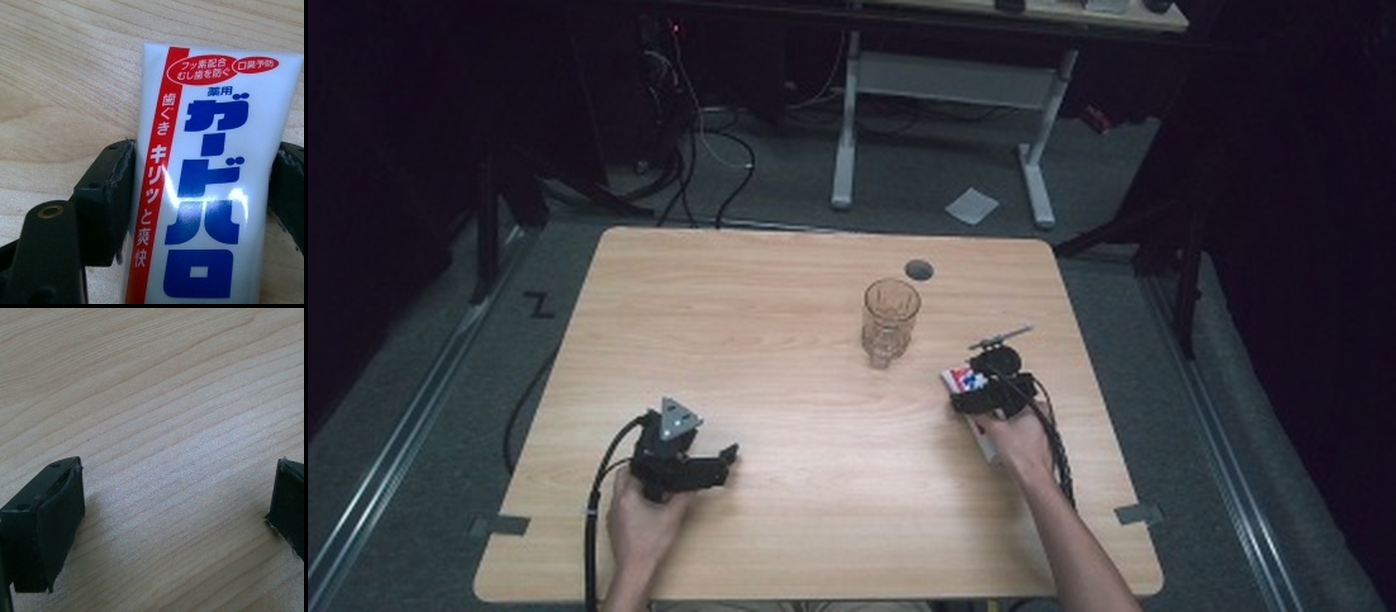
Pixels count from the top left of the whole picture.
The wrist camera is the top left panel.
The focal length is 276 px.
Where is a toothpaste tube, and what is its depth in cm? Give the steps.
Location: (212, 171)
Endpoints: (136, 171), (267, 183)
Span in the image = sqrt((267 - 136)^2 + (183 - 171)^2) = 132 px
Actual span: about 3.8 cm
Distance from the camera = focal length * actual span / span in the image = 276 * 3.8 / 132 = 7.9 cm
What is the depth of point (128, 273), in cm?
7.7
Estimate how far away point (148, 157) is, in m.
0.09
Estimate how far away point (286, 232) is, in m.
0.11
